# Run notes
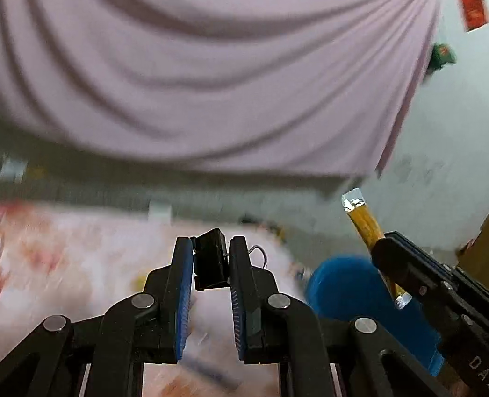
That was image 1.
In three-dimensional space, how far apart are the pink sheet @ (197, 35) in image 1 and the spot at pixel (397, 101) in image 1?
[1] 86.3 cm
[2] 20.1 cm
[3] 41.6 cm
1
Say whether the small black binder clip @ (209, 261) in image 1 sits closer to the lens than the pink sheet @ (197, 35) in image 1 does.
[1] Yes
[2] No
1
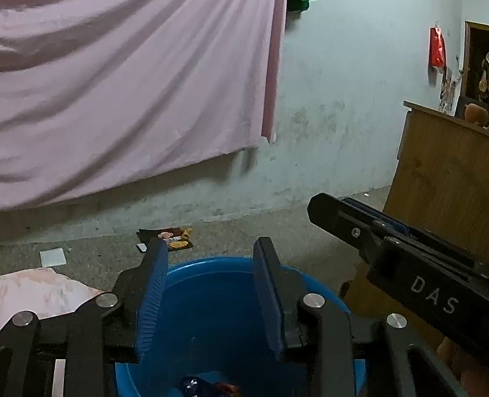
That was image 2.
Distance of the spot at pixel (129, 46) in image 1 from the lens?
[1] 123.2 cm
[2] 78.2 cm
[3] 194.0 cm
2
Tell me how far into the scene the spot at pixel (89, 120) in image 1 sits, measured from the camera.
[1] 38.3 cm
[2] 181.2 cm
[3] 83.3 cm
3
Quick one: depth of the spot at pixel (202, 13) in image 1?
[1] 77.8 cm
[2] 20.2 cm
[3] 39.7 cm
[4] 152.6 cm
1
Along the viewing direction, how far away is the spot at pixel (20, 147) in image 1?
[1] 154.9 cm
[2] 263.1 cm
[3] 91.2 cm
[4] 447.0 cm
3
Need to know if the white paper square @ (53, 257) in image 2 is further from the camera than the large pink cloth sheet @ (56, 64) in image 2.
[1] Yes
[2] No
1
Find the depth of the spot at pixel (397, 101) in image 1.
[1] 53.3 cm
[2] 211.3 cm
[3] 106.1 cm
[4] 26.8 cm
3
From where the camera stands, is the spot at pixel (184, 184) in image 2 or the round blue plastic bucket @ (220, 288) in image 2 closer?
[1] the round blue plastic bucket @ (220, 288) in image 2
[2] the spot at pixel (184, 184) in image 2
1
